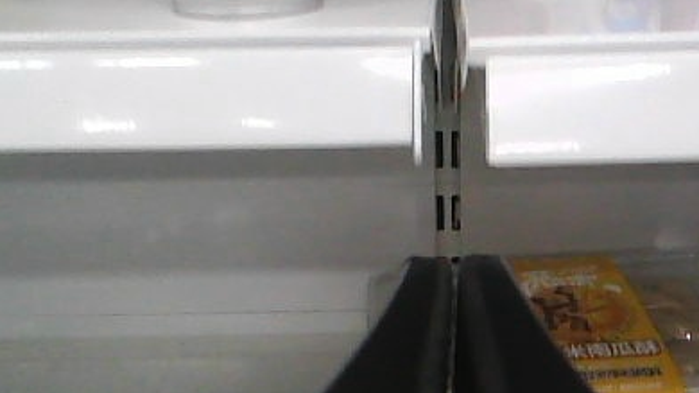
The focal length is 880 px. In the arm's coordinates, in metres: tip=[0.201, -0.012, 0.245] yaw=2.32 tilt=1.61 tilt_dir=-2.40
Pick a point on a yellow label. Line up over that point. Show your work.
Yellow label: pixel (583, 296)
Going straight down, the gripper lands: below the picture
Error right in the picture ≈ 0.081 m
Error up in the picture ≈ 0.355 m
Picture right, in the arm's axes = (cos(yaw), sin(yaw)) = (cos(2.32), sin(2.32)) = (-0.681, 0.732)
Picture up, in the arm's axes = (-sin(yaw), cos(yaw)) = (-0.732, -0.681)
Move = error right * picture right + error up * picture up = 0.081 * (-0.681, 0.732) + 0.355 * (-0.732, -0.681) = (-0.315, -0.182) m
Target = tip + move = (0.201, -0.012) + (-0.315, -0.182) = (-0.114, -0.194) m
Length of the move = sqrt((-0.315)^2 + (-0.182)^2) = 0.364 m
Lined up before the move (within 0.02 m)? 0.364 >= 0.02, so no
